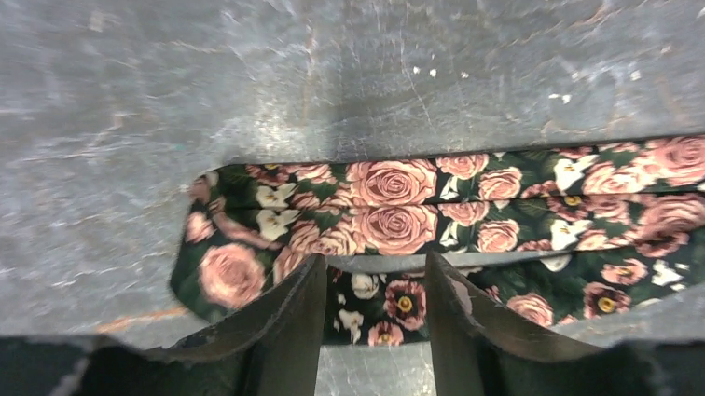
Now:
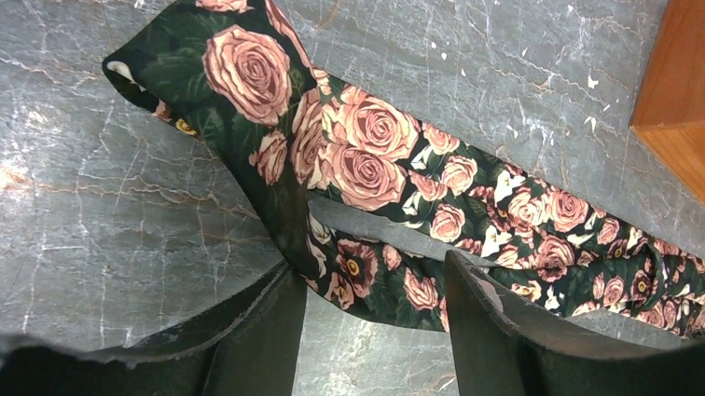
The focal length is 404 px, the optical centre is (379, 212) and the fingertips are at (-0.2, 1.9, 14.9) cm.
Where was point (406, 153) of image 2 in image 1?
[431, 191]
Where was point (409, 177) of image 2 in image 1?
[441, 212]
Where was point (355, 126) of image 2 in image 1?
[370, 193]
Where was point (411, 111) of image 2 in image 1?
[417, 147]
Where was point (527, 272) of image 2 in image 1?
[622, 250]
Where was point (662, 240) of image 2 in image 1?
out of view
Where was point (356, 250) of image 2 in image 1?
[406, 287]
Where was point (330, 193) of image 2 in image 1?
[369, 253]
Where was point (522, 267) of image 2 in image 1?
[618, 246]
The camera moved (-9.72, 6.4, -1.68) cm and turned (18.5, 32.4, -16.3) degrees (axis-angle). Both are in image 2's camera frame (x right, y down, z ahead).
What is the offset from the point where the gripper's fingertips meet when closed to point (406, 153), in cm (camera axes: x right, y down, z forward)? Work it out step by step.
In image 1: (431, 191)
Lens distortion: small
Without the rotation = (431, 191) rotated by (-18.5, -32.4, 16.3) degrees = (172, 312)
Shift in x = 172 − 406 = -234 px
Pixels from centre = 172 − 379 = -207 px
Depth = (focal length × move right − pixels from centre × move ahead) ÷ shift = (404 × (-9.72) − (-207) × (-1.68)) ÷ (-234) = (-3926.88 − 347.76) ÷ (-234) = -4274.64 ÷ (-234) = 18.3 cm
Right of the camera = (x − centre x) × depth ÷ focal length = (406 − 379) × 18.3 ÷ 404 = 1.2 cm
Down from the camera = (y − centre y) × depth ÷ focal length = (153 − 212) × 18.3 ÷ 404 = -2.7 cm
Offset = (right, down, depth) − fingertips = (1.2, -2.7, 18.3) − (-0.2, 1.9, 14.9) = (1.4, -4.6, 3.4) cm
Would the fingertips close on that exact spot? no
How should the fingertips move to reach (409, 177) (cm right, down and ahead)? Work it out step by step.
In image 1: (441, 212)
Lens distortion: small
Without the rotation = (441, 212) rotated by (-18.5, -32.4, 16.3) degrees = (175, 339)
Shift in x = 175 − 409 = -234 px
Pixels from centre = 175 − 379 = -204 px
Depth = (focal length × move right − pixels from centre × move ahead) ÷ shift = (404 × (-9.72) − (-204) × (-1.68)) ÷ (-234) = (-3926.88 − 342.72) ÷ (-234) = -4269.6 ÷ (-234) = 18.2 cm
Right of the camera = (x − centre x) × depth ÷ focal length = (409 − 379) × 18.2 ÷ 404 = 1.4 cm
Down from the camera = (y − centre y) × depth ÷ focal length = (177 − 212) × 18.2 ÷ 404 = -1.6 cm
Offset = (right, down, depth) − fingertips = (1.4, -1.6, 18.2) − (-0.2, 1.9, 14.9) = (1.6, -3.5, 3.3) cm
Would the fingertips close on that exact spot? no
